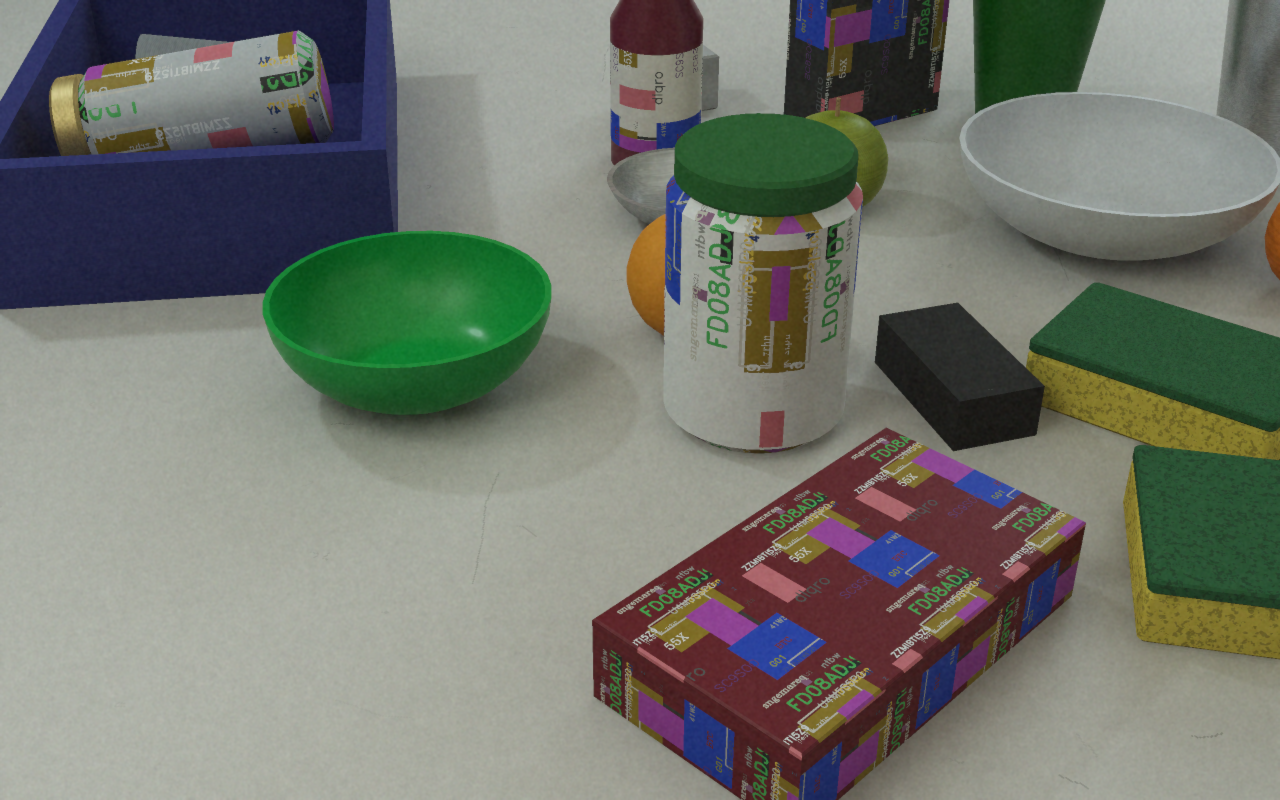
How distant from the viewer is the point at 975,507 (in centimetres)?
56.5

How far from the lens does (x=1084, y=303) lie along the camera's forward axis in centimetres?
70.6

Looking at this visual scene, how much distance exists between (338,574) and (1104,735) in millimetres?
286

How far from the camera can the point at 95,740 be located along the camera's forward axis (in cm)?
51.4

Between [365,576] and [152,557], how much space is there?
3.37 inches

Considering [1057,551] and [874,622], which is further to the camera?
[1057,551]

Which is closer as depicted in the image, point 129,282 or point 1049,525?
point 1049,525

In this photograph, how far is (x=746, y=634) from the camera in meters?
0.505

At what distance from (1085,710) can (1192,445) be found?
0.562 ft

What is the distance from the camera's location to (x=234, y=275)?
772 mm

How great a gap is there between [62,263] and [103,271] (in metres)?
0.019

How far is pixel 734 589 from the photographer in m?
0.525

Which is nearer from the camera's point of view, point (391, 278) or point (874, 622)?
point (874, 622)

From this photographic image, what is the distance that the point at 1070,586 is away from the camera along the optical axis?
1.877ft

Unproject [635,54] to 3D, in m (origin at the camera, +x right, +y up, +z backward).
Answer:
(-0.003, 0.195, -0.865)

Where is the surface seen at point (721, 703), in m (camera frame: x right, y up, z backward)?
(0.025, -0.095, -0.478)

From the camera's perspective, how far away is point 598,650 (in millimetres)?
517
